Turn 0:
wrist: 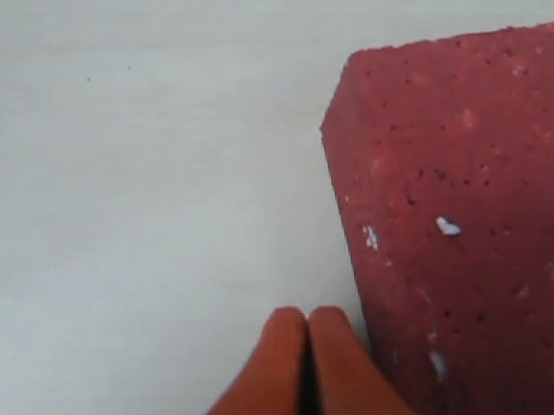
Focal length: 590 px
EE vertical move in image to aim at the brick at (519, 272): Up
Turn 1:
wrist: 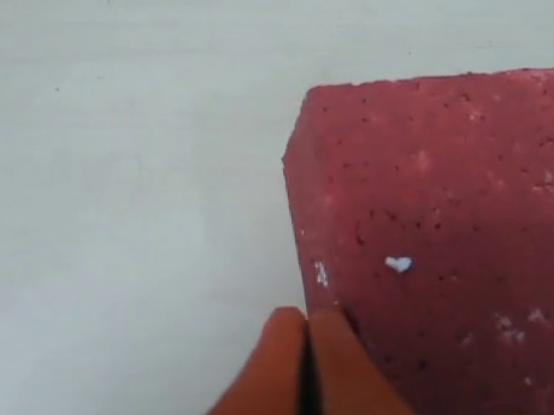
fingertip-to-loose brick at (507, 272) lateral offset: 3.8 cm to the right
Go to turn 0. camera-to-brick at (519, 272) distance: 11.0 cm
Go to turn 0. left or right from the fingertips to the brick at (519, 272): Right
